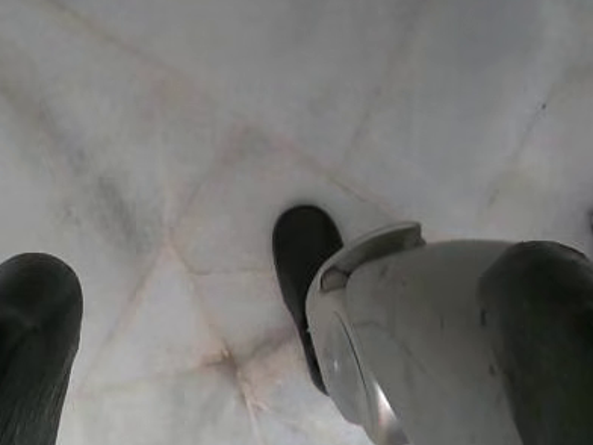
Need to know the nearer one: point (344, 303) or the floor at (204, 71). point (344, 303)
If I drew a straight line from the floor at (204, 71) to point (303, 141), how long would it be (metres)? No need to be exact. 0.11
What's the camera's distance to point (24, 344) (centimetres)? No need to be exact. 7
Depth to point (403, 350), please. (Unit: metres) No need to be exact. 0.18
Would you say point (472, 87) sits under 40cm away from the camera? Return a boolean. False
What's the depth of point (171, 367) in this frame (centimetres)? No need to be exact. 60
